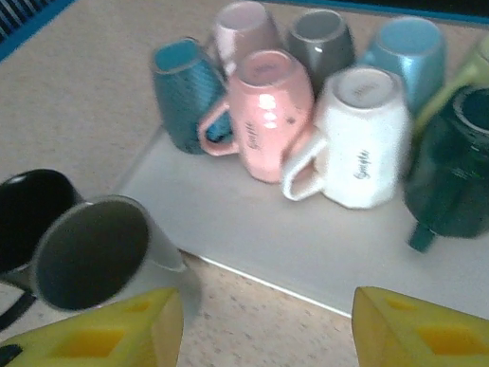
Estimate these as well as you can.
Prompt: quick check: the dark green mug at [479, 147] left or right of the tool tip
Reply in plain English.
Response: Confirmed: right.

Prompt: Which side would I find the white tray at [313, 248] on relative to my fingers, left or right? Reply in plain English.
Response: That's right.

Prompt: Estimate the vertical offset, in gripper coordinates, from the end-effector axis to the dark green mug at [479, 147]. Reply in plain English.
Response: Move the gripper 0.022 m down.

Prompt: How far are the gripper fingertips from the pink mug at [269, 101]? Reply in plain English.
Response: Something like 0.223 m.

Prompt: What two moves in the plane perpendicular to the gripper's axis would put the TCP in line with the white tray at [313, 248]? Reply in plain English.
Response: You'd move 0.044 m right and 0.137 m down.

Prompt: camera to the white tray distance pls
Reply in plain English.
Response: 0.328 m or so.

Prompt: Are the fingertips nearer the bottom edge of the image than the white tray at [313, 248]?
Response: Yes.

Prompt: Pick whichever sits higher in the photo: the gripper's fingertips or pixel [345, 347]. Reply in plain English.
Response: The gripper's fingertips are higher in the photo.

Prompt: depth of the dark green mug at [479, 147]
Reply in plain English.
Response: It's about 0.239 m away.

